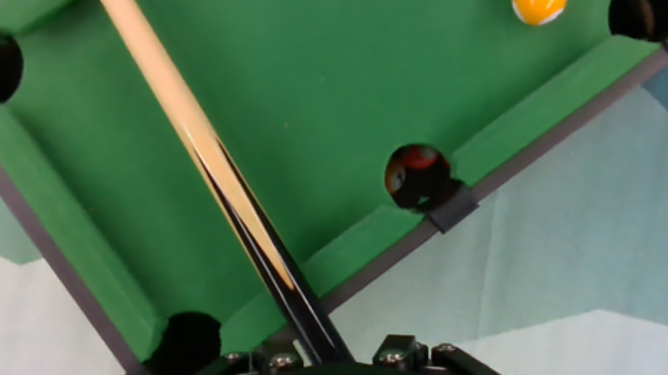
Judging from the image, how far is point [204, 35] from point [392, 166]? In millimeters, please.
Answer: approximately 124 mm
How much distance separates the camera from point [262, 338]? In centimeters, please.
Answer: approximately 30.8 cm
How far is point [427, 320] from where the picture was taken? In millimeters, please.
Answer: approximately 380 mm
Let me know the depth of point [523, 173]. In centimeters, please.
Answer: approximately 38.3 cm
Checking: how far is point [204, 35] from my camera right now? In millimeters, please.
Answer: approximately 328 mm
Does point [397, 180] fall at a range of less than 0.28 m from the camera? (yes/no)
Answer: no
